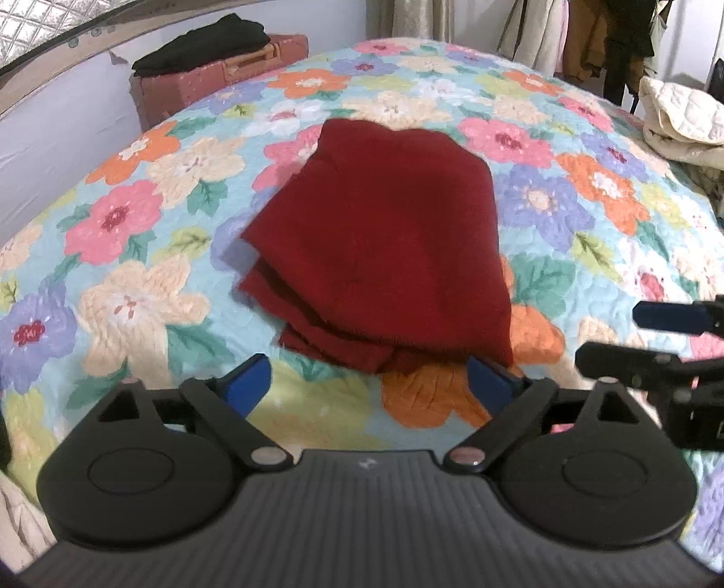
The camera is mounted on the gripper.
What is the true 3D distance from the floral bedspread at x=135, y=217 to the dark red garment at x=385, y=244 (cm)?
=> approx 32.3 centimeters
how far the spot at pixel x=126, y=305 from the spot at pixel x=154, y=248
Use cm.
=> Looks like 9.0 centimeters.
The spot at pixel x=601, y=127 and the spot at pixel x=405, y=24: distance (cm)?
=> I'd say 98.5 centimeters.
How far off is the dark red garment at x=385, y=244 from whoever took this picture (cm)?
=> 27.1 centimeters, roughly.
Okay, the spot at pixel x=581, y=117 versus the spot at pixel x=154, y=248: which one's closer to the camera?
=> The spot at pixel x=154, y=248.
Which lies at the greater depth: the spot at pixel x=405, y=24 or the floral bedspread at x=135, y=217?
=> Farther: the spot at pixel x=405, y=24
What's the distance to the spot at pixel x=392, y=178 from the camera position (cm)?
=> Looks like 28.0 centimeters.
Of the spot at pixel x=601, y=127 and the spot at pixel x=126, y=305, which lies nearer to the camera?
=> The spot at pixel x=126, y=305 is in front.
